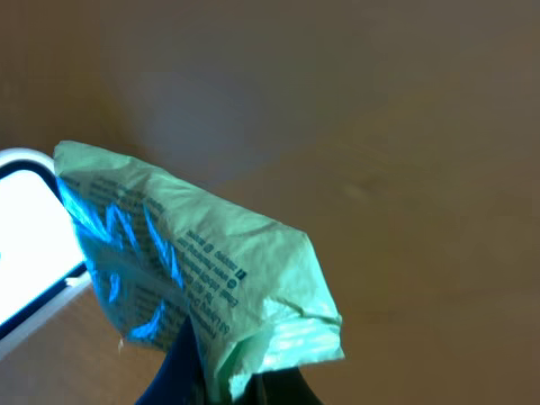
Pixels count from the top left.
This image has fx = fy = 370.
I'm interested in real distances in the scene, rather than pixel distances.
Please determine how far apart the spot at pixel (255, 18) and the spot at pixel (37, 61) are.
approx. 150 millimeters

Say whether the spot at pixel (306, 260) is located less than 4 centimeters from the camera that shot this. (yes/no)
no

